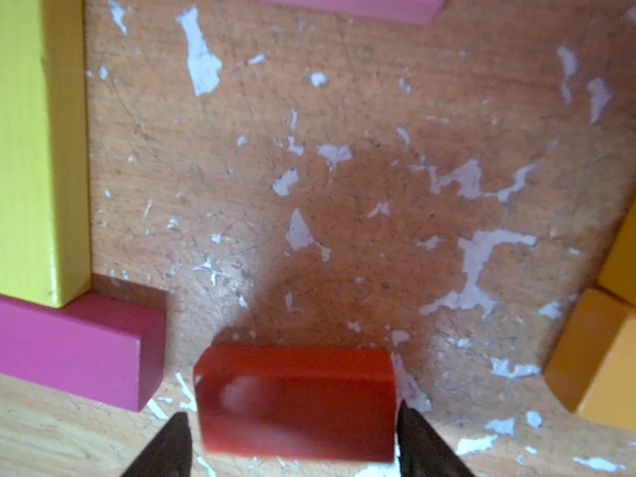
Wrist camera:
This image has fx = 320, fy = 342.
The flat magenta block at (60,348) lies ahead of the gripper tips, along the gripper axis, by 1.5 centimetres.
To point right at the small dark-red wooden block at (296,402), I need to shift 0.0 centimetres to the left and 0.9 centimetres up.
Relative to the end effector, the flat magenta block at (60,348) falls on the left.
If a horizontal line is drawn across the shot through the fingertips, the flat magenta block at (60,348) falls above it.
